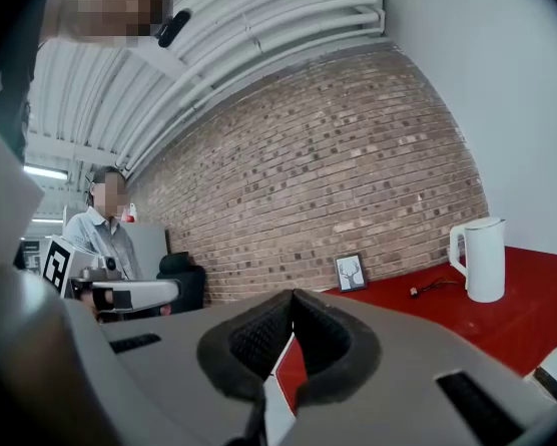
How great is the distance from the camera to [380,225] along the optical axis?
0.735 meters

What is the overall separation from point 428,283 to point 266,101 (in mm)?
1568

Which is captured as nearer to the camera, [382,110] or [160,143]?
[382,110]

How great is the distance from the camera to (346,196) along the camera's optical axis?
2.655 ft

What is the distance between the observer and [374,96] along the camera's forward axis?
0.706 metres

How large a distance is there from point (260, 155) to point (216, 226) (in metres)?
0.635

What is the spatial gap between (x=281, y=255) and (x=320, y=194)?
1.478ft

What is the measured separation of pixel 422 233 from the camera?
63.5 centimetres

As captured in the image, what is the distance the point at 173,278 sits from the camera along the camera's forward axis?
1.123 metres

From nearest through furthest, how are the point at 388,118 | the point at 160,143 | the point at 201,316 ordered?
the point at 201,316 → the point at 388,118 → the point at 160,143

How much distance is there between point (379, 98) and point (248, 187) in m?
1.102

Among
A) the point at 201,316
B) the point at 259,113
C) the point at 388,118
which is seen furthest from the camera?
the point at 259,113

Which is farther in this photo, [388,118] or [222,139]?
[222,139]

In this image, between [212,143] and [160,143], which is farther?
[160,143]

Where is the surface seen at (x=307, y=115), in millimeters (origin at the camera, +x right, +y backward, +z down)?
(185, -891, -738)

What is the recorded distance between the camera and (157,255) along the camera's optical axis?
4.110ft

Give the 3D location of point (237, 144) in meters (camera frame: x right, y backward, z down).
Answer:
(-0.329, -1.104, -0.613)

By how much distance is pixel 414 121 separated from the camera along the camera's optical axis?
616mm

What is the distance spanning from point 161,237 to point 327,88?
1.941 metres

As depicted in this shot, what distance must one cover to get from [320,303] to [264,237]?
0.927 m

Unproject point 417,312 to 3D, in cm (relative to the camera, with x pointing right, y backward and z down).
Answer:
(46.3, -35.3, 31.4)

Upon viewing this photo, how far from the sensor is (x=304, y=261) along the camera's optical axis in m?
0.908

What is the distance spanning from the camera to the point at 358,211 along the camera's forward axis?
78.3 cm
